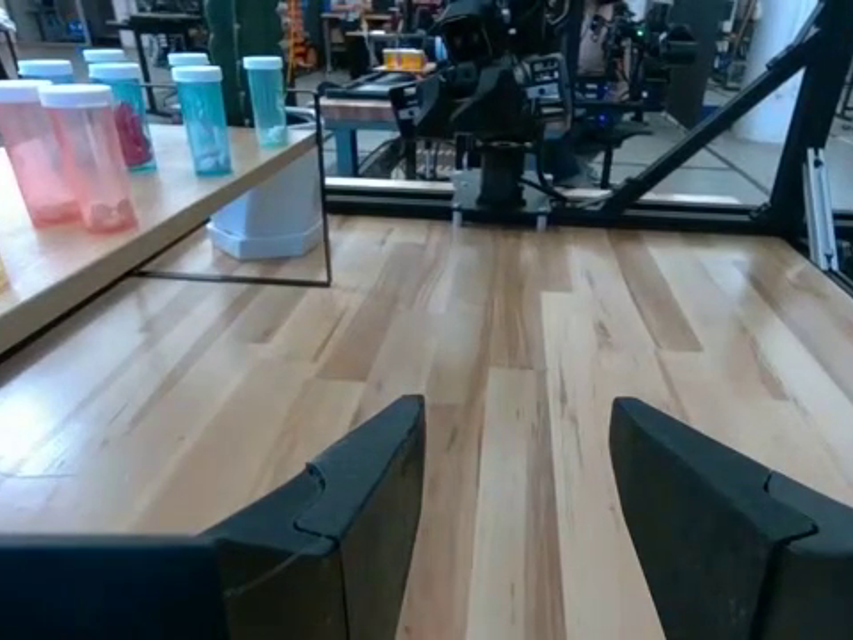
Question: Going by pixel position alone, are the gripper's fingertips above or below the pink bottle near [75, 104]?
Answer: below

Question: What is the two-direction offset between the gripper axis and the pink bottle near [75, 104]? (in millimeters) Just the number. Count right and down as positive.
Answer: -176, -61

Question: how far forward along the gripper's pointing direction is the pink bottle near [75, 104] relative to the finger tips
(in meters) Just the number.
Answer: 0.155

